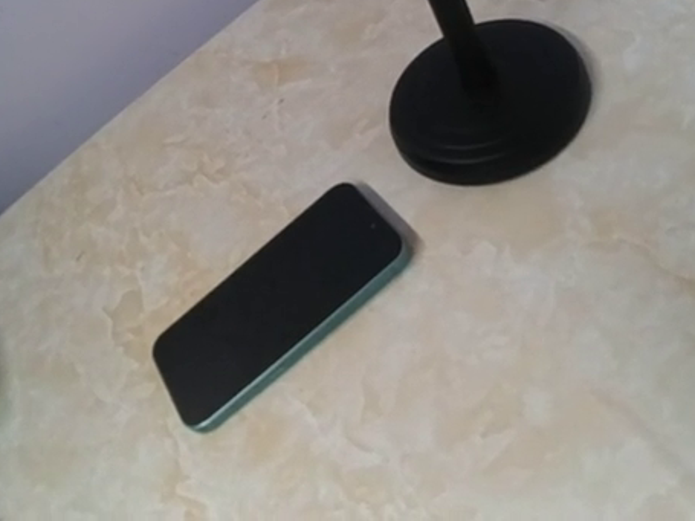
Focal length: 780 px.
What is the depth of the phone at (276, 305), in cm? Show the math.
Real size ≈ 14.5 cm
Edge pixels: (171, 396), (383, 215)
Size in pixels = √((383 - 171)² + (396 - 215)²) = 279 px
Depth = focal length × real size / size in pixels = 780 × 14.5 / 279 = 40.5 cm
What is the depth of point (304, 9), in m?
0.57
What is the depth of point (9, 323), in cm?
49.7
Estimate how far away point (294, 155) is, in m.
0.48
